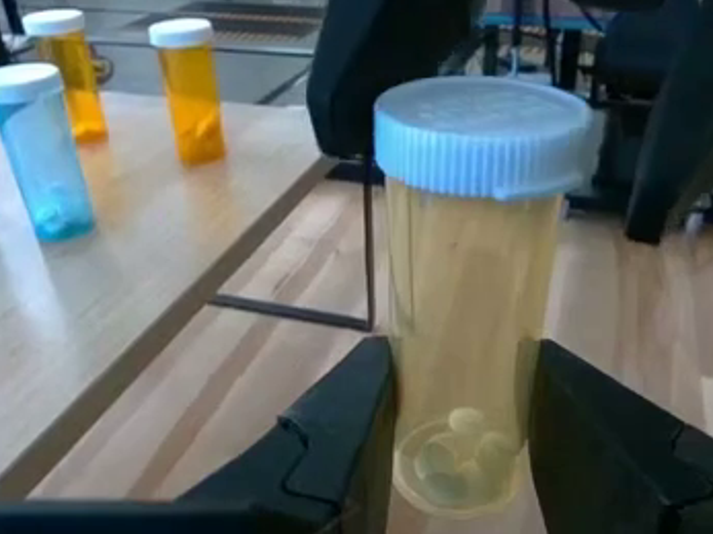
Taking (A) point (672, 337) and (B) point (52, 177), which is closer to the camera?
(B) point (52, 177)

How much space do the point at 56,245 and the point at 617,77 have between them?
42.1 centimetres

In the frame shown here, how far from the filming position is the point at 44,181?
255mm

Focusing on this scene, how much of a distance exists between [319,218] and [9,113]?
0.35 m

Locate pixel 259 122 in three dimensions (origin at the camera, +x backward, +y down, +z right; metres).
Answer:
(-0.363, -0.078, -0.051)

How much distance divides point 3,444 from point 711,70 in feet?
0.57

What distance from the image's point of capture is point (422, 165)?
8.0 cm

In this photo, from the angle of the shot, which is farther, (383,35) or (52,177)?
(52,177)

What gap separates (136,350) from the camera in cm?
20.6

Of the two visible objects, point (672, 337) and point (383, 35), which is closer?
point (383, 35)

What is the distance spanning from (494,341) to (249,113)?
12.15 inches

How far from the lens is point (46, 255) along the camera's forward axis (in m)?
0.25

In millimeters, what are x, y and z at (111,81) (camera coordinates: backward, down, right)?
(-3549, -970, -1266)

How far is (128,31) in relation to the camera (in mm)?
4134

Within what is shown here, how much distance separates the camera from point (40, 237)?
0.26 m

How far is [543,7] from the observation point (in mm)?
1422

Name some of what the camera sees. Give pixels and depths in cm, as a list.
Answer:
- pale yellow medicine bottle [461,300]: 8.7 cm

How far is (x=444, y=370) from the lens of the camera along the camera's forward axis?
9.3cm
